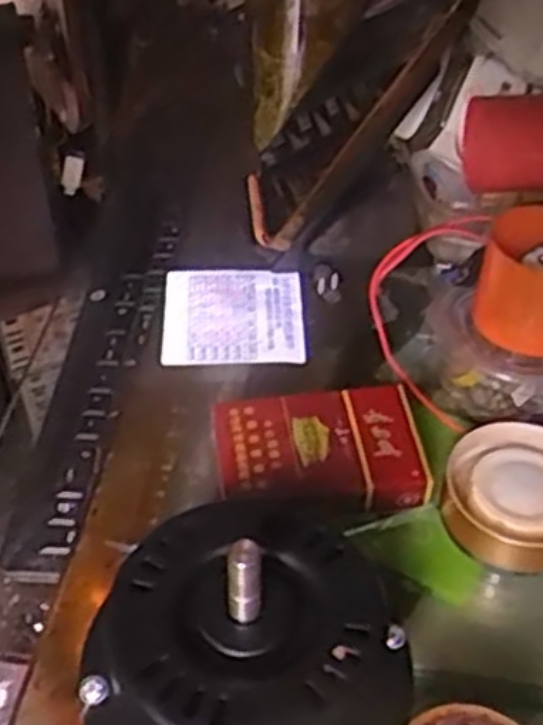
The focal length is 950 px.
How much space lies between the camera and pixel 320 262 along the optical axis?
51.9 cm

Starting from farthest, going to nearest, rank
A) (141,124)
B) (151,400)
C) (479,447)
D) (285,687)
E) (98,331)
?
(141,124), (98,331), (151,400), (479,447), (285,687)

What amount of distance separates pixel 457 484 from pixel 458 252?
0.486 ft

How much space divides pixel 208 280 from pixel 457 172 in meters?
0.142

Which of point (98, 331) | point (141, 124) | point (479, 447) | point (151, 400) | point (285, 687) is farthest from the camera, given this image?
point (141, 124)

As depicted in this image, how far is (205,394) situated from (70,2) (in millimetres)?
537

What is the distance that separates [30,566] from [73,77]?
59.0cm

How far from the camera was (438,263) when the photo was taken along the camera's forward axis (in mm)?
513

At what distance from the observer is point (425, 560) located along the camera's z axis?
1.343ft

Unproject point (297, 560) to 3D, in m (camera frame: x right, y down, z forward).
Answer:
(0.009, 0.065, 0.308)

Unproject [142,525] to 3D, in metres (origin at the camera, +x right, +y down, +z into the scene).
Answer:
(-0.057, 0.072, 0.416)

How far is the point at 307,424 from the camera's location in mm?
416

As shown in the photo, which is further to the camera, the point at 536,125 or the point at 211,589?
the point at 536,125

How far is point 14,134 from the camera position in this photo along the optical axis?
947mm

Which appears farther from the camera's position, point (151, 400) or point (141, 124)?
point (141, 124)

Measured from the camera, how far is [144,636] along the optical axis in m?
0.290

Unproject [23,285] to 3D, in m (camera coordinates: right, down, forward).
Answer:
(-0.255, -0.079, 0.975)

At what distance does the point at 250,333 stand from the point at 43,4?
1.808ft

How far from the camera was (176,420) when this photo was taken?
45.5 centimetres

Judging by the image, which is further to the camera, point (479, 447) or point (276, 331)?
point (276, 331)

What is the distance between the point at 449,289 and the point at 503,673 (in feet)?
0.574

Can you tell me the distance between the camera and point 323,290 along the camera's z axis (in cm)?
50.9

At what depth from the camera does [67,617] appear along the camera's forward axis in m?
0.402
